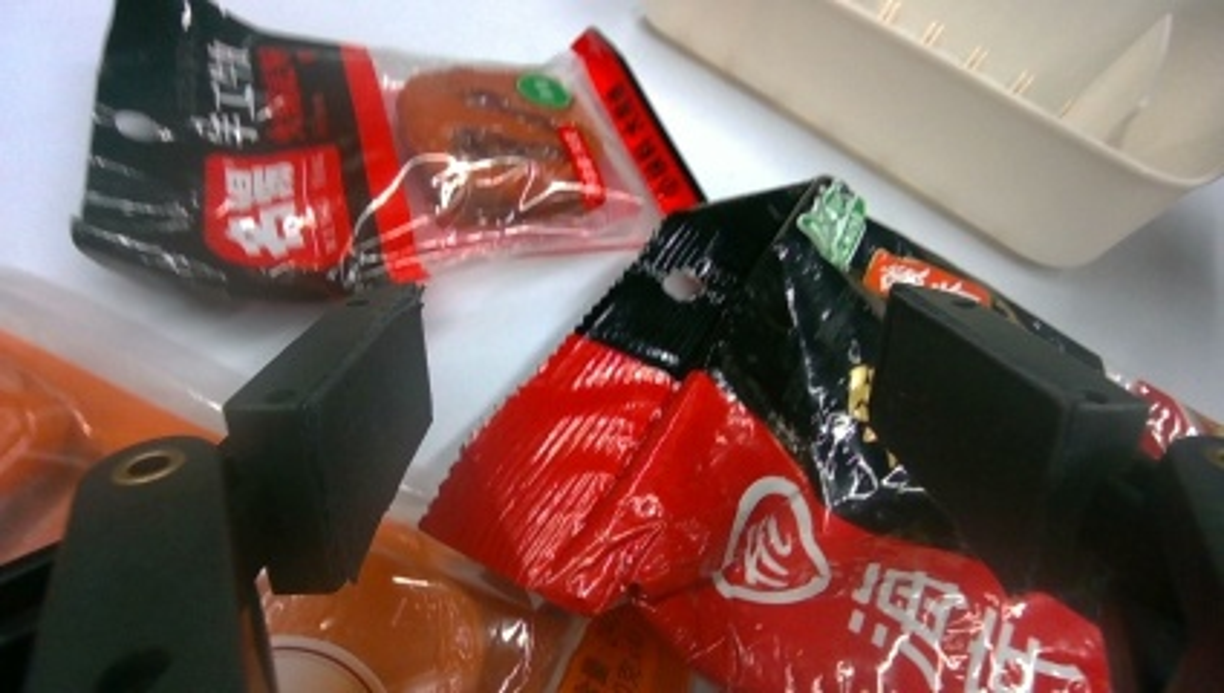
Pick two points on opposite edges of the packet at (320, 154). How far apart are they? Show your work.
True size ≈ 15.1 cm
Endpoints: (94, 137), (693, 182)
Size in pixels = √((693 − 94)² + (182 − 137)²) = 601 px
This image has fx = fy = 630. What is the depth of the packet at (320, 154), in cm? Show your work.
Depth = focal length × true size ÷ size in pixels = 630 × 15.1 ÷ 601 = 15.8 cm
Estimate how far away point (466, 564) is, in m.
0.108
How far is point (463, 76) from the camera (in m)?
0.189
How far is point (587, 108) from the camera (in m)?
0.200
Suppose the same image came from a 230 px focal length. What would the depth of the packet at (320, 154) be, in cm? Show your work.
Depth = focal length × true size ÷ size in pixels = 230 × 15.1 ÷ 601 = 5.8 cm
